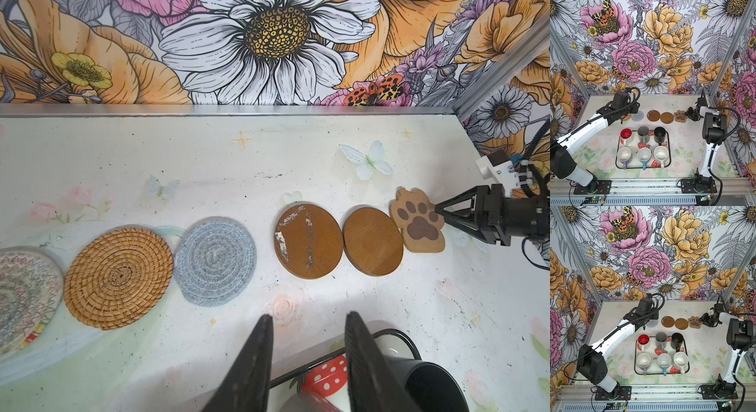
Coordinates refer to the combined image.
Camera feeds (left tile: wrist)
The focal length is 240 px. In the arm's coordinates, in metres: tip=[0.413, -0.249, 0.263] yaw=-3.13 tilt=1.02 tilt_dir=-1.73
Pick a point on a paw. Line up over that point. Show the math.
Paw: at (418, 221)
Spot straight below the gripper: (253, 339)
Gap right in the picture ~ 0.284 m
Gap up in the picture ~ 0.178 m
Picture right, in the arm's axes = (cos(yaw), sin(yaw)) = (cos(-3.13), sin(-3.13)) = (-1.000, -0.012)
Picture up, in the arm's axes = (-sin(yaw), cos(yaw)) = (0.012, -1.000)
Move = gap right * picture right + gap up * picture up = 0.284 * (-1.000, -0.012) + 0.178 * (0.012, -1.000) = (-0.282, -0.181) m
New position = tip + move = (0.413, -0.249) + (-0.282, -0.181) = (0.131, -0.430) m
Length of the move = sqrt((-0.282)**2 + (-0.181)**2) = 0.335 m
Lined up to begin with (within 0.02 m)? 0.335 >= 0.02, so no
